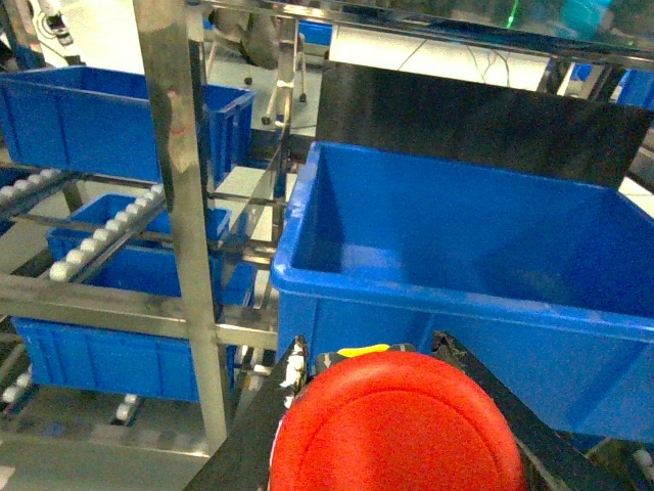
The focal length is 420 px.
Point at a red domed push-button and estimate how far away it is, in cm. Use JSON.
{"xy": [398, 431], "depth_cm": 6.3}
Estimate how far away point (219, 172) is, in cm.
84.8
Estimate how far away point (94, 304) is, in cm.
49.5
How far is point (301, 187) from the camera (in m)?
0.46
